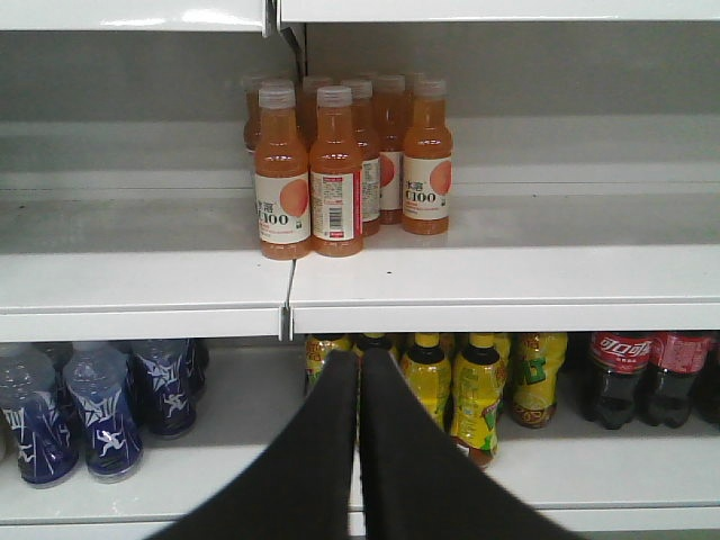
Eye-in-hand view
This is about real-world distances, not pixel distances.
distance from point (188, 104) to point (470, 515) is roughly 84.3cm
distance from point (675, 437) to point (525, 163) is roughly 45.5cm
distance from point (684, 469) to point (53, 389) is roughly 83.2cm
